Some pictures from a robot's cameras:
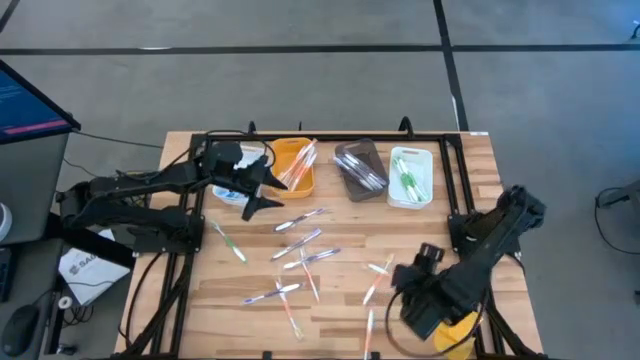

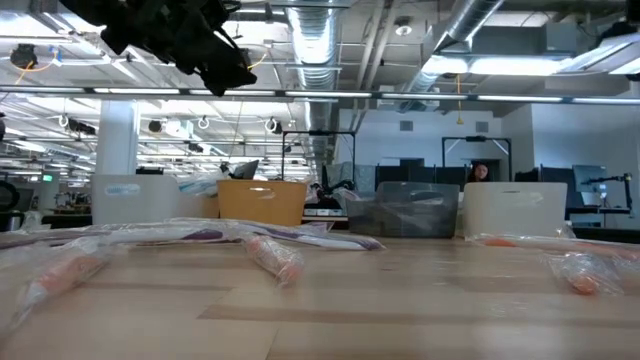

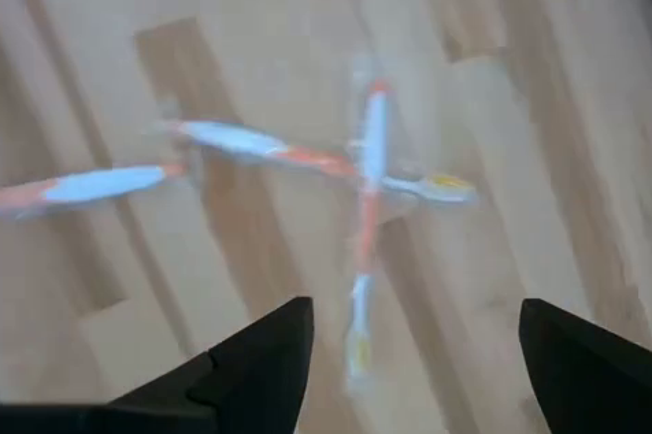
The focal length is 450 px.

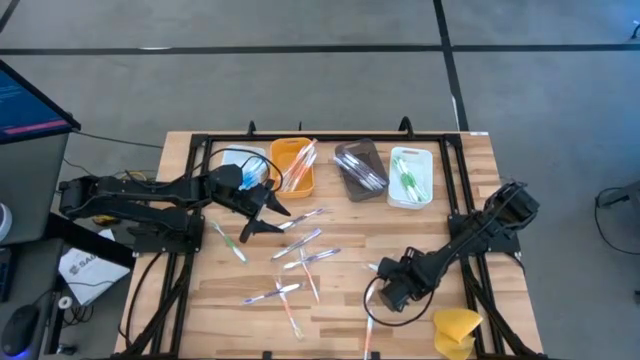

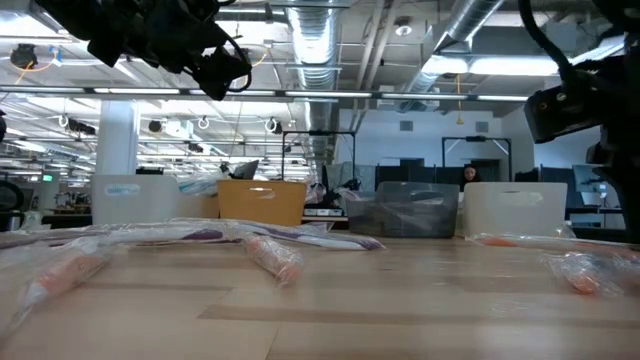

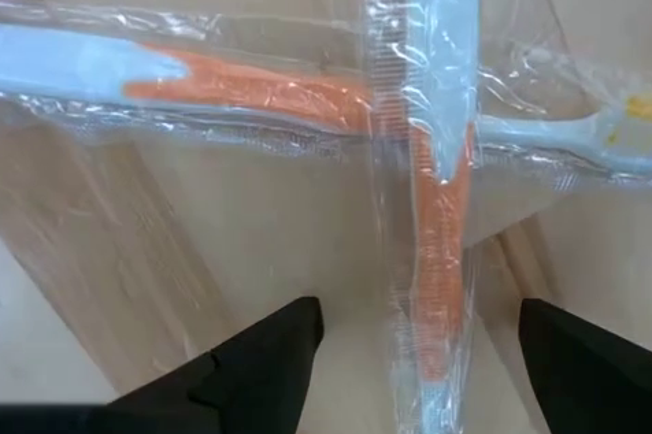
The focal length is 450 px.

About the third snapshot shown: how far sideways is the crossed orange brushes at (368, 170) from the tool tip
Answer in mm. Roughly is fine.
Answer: Left 15mm
